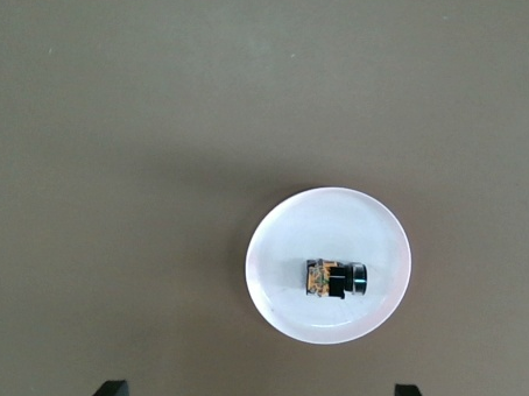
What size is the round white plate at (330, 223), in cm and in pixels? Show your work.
Actual size ≈ 18.4 cm
Edges: (246, 265), (410, 265)
Size in the image = 410 − 246 = 164 px
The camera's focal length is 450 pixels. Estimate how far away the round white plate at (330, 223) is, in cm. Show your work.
Distance from the camera = focal length × actual size ÷ size in the image = 450 × 18.4 ÷ 164 = 50.5 cm
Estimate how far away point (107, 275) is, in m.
0.51
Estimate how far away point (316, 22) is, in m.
0.45
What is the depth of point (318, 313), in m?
0.53
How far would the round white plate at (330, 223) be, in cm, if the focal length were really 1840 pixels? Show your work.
Distance from the camera = focal length × actual size ÷ size in the image = 1840 × 18.4 ÷ 164 = 206.4 cm
